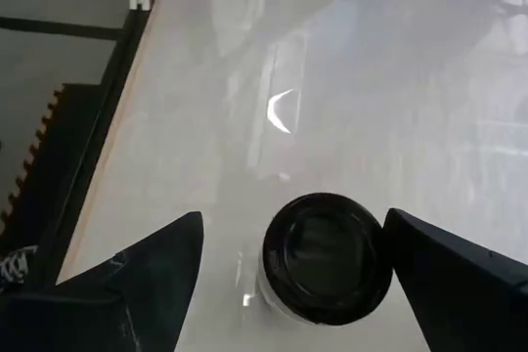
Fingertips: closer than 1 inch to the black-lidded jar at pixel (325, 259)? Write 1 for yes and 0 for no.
1

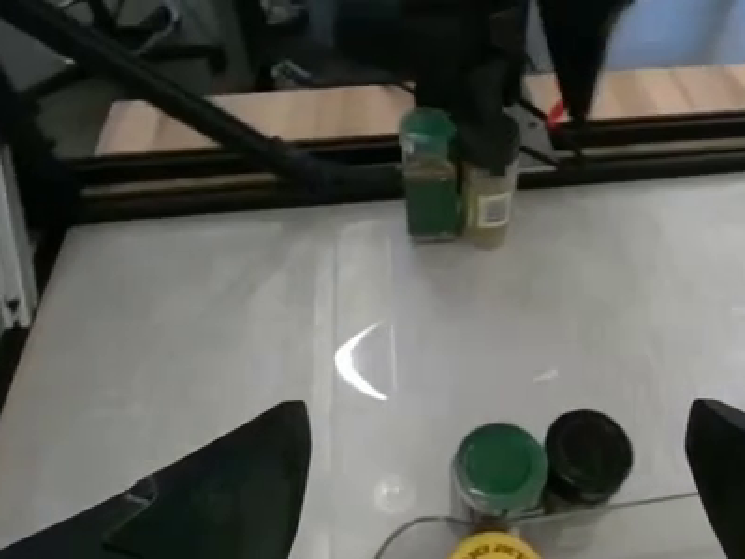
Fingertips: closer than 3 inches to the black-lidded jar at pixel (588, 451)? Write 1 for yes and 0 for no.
0

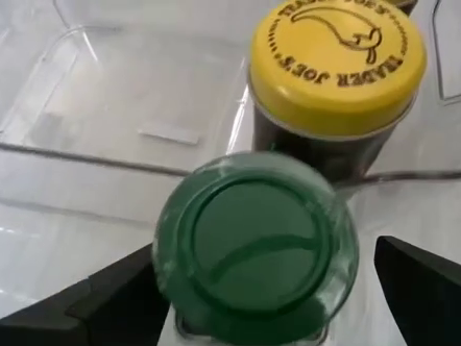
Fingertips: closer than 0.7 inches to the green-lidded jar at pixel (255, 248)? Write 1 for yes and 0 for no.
0

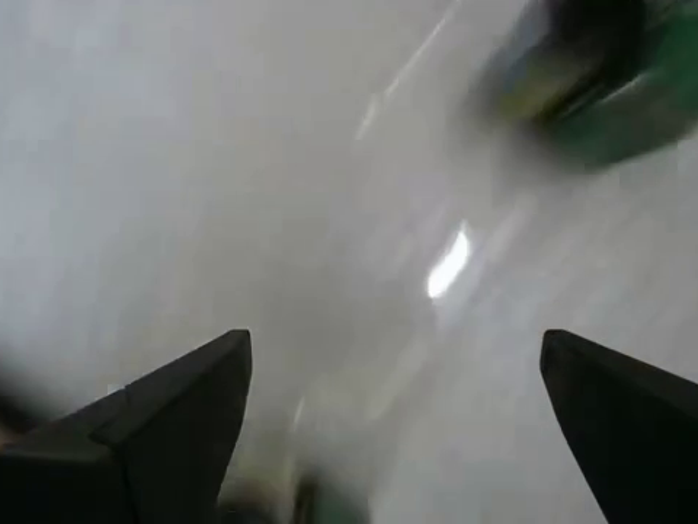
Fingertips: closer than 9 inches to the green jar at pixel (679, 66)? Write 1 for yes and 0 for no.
1

